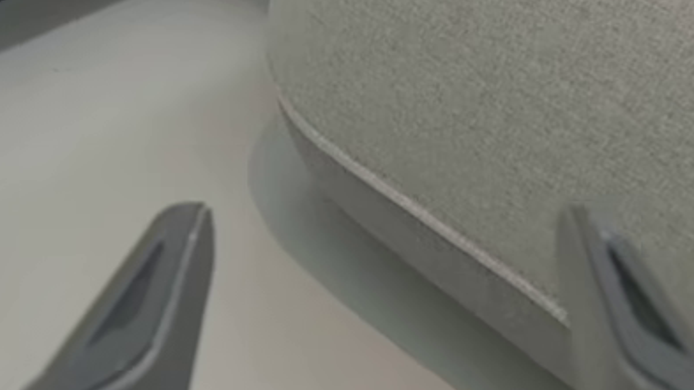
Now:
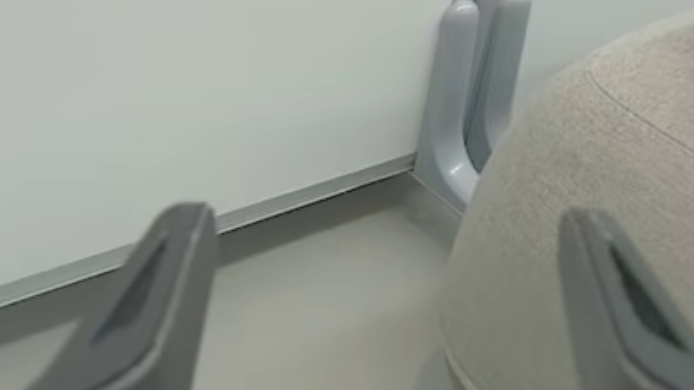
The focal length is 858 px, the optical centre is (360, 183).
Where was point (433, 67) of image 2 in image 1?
out of view
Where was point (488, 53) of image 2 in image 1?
out of view
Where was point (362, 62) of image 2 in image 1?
out of view
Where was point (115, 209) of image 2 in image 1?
out of view
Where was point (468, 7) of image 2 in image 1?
out of view
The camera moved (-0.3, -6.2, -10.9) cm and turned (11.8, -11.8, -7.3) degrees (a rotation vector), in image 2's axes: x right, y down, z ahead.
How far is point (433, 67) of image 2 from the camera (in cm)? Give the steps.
Same point in image 1: out of view, so can't triangulate
Depth: about 80.3 cm
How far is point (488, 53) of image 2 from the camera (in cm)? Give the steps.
Same point in image 1: out of view, so can't triangulate
Depth: about 83.1 cm
